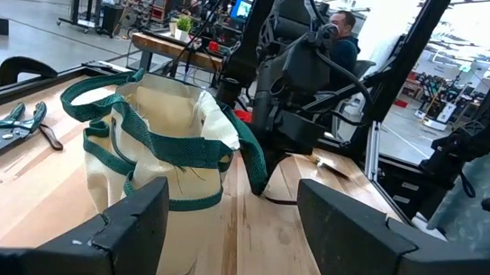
Aligning the TCP with the handle @ <5, 122> requires a shift to the left.
